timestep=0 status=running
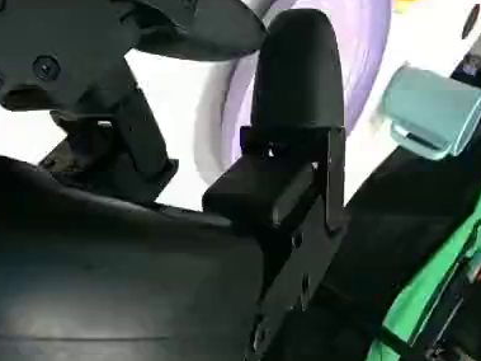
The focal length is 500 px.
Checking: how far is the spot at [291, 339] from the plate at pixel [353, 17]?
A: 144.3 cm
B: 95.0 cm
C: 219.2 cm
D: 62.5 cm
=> D
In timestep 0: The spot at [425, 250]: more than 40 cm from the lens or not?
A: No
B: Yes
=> B
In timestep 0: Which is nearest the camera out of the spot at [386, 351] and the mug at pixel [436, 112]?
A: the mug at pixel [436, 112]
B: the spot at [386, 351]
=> A
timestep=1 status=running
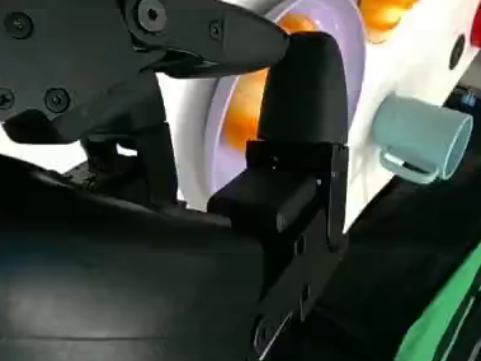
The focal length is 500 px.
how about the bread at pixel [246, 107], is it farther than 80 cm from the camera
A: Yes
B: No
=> B
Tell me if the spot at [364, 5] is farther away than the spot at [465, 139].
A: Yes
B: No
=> B
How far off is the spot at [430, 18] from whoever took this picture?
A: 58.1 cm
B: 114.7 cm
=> A
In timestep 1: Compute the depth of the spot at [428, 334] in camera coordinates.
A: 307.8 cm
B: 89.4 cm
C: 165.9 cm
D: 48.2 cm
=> B
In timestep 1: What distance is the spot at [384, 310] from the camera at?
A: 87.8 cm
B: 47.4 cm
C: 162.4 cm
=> A
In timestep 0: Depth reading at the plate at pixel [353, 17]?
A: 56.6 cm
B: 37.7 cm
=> B
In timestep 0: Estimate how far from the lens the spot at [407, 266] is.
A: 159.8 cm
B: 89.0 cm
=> B
